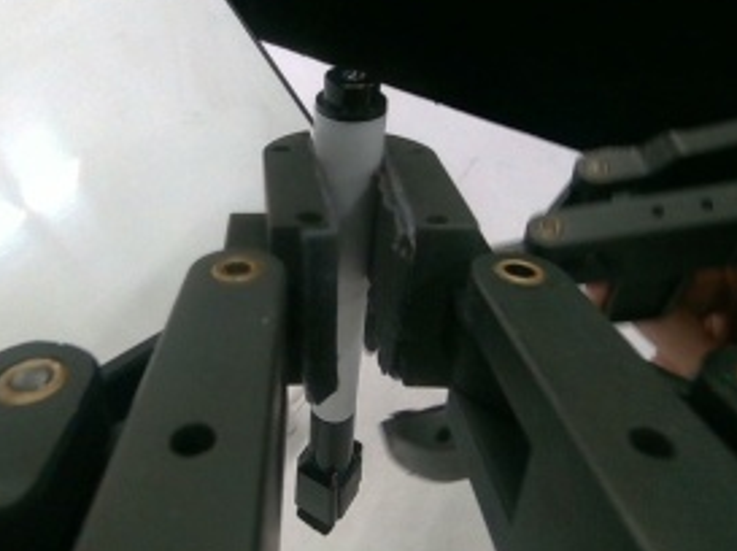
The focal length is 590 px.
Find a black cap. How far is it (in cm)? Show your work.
Location: (349, 98)
Opposite edges: (319, 94), (381, 94)
Size in pixels = 381 - 319 = 62 px
Real size: about 1.1 cm
Depth = focal length * real size / size in pixels = 590 * 1.1 / 62 = 10.5 cm
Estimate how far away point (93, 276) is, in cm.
18.9
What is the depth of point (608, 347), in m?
0.065
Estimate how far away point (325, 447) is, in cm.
14.4
